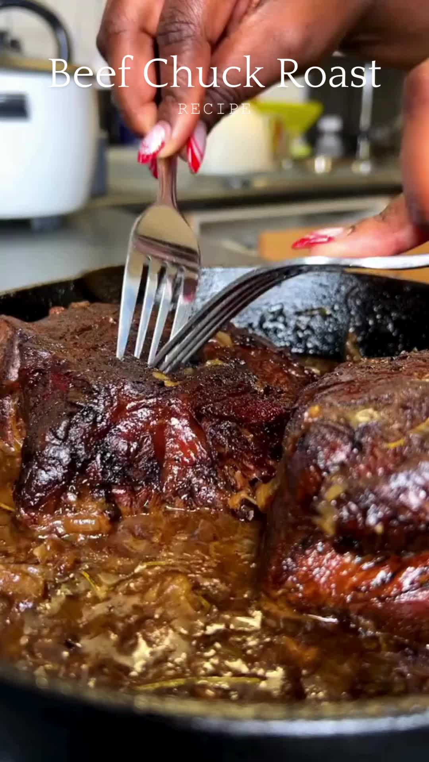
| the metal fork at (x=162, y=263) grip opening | 2.7 cm. |
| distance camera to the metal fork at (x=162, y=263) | 41.8 cm. |
